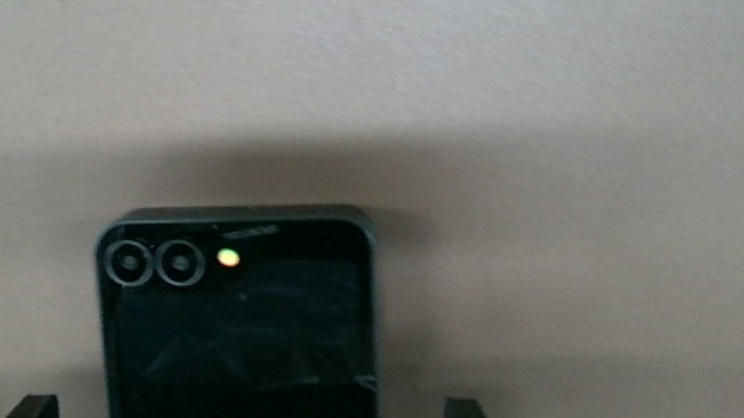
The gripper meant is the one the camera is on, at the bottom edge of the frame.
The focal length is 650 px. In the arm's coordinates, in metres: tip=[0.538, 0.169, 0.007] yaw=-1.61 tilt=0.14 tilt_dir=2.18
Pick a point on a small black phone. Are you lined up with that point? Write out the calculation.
Small black phone: pixel (239, 361)
Spot straight below the gripper: (253, 412)
Offset right in the picture ≈ -0.003 m
Offset up in the picture ≈ 0.015 m
Picture right, in the arm's axes = (cos(yaw), sin(yaw)) = (cos(-1.61), sin(-1.61)) = (-0.039, -0.999)
Picture up, in the arm's axes = (-sin(yaw), cos(yaw)) = (0.999, -0.039)
Move = offset right · picture right + offset up · picture up = -0.003 · (-0.039, -0.999) + 0.015 · (0.999, -0.039) = (0.015, 0.002) m
Goal = tip + move = (0.538, 0.169) + (0.015, 0.002) = (0.553, 0.171) m
Length of the move = √(0.015² + 0.002²) = 0.015 m
Lined up (within 0.02 m)? 0.015 < 0.02, so yes
